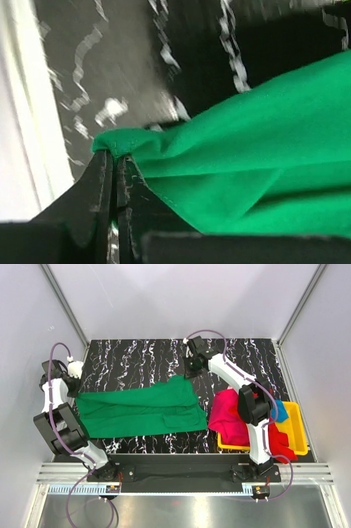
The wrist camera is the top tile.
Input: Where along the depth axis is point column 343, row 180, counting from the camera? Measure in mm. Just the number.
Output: 245
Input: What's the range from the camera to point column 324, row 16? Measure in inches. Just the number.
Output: 8.4
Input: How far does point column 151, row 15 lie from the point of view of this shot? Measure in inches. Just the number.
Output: 8.7
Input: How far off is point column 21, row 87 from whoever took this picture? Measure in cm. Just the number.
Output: 24.5
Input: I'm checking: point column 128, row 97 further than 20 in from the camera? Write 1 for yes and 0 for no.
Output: 0
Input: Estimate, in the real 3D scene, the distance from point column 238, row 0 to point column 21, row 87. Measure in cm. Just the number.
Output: 14.3
